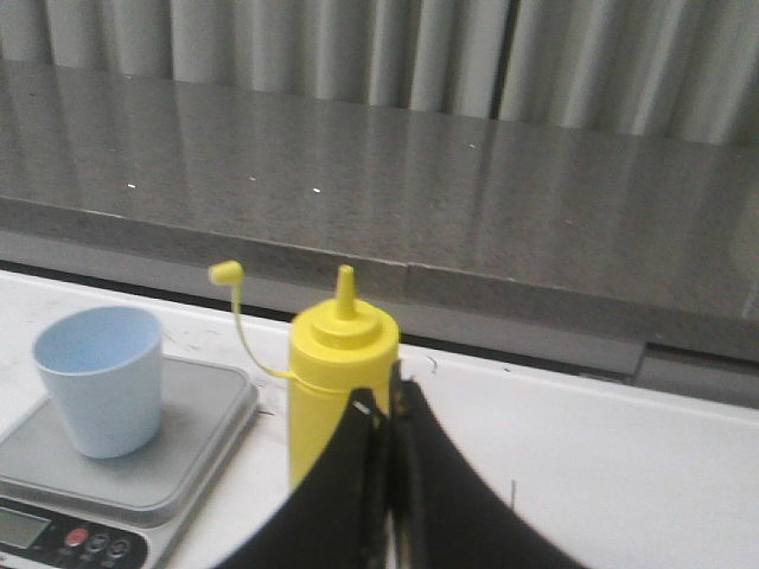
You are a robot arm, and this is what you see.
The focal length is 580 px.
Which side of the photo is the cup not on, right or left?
right
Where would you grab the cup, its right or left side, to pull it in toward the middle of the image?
right
